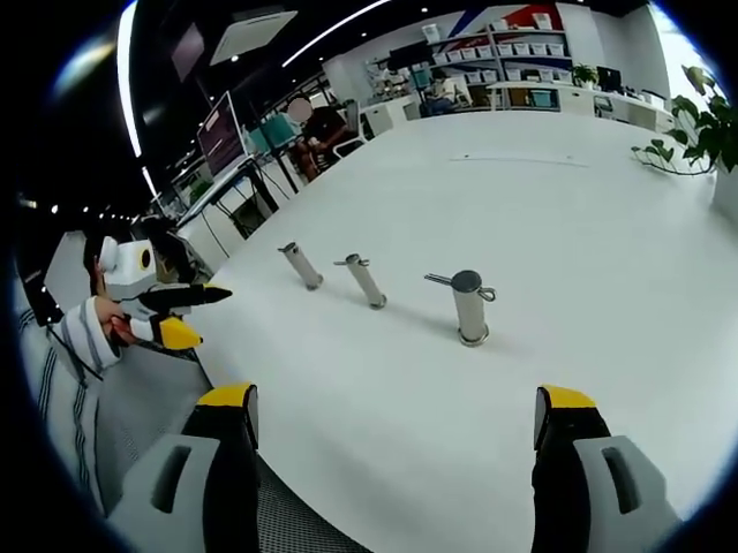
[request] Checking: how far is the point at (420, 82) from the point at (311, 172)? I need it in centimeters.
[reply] 263.1 cm
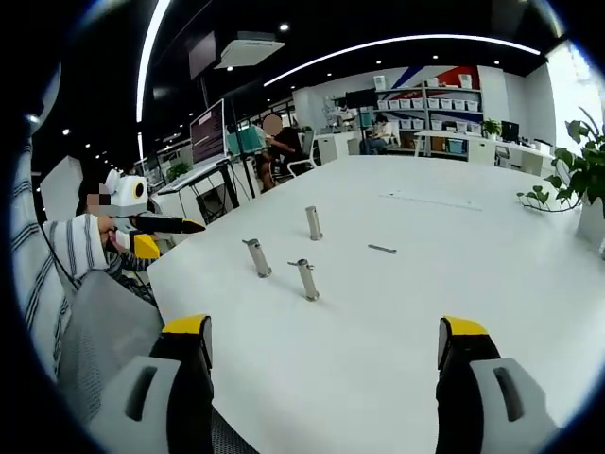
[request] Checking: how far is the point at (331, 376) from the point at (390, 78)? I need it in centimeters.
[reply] 624.6 cm
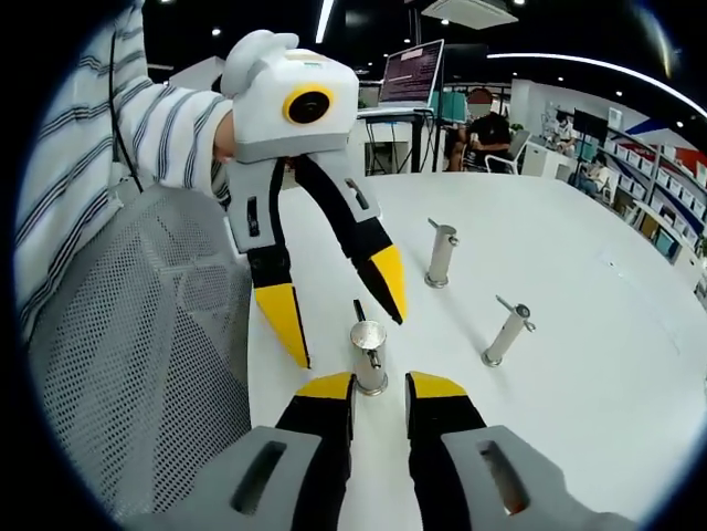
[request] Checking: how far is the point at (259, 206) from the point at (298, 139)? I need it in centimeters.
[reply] 4.6 cm
